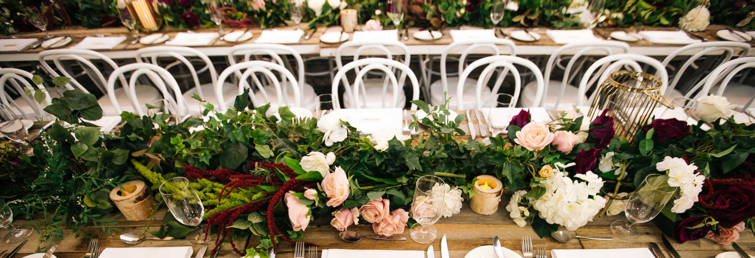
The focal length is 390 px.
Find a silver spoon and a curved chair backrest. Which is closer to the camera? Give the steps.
Silver spoon: pixel (358, 237), depth ≈ 94.9 cm
Curved chair backrest: pixel (385, 69), depth ≈ 171.2 cm
Comparison: 94.9 < 171.2
Closer to the camera: silver spoon
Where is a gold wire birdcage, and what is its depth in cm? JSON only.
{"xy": [628, 101], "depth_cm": 113.8}
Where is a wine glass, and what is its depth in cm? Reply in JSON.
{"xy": [427, 208], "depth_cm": 85.3}
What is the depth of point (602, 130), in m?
0.99
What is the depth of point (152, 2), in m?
2.53
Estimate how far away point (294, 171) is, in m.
0.92
